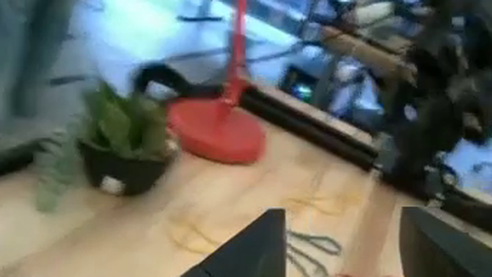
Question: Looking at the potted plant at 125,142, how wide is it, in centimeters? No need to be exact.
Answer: 9 cm

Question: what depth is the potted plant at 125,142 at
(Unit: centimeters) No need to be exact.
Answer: 44 cm, roughly.

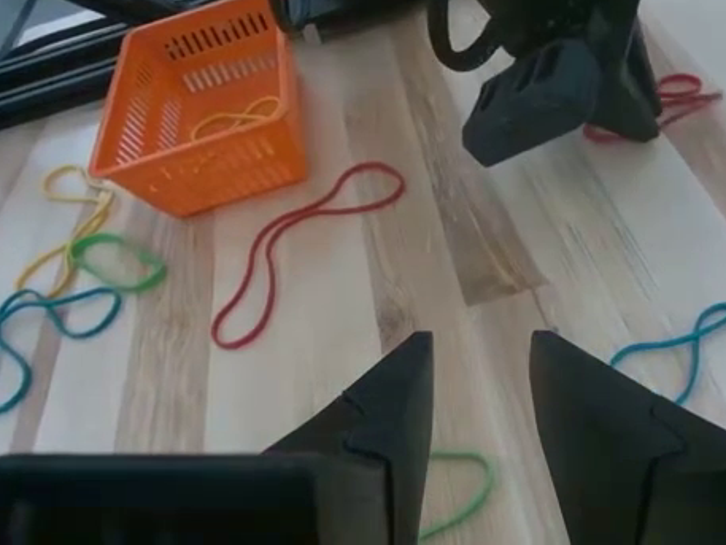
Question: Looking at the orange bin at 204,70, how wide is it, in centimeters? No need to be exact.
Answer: 12 cm

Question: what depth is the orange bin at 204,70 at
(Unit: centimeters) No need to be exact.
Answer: 38 cm, roughly.

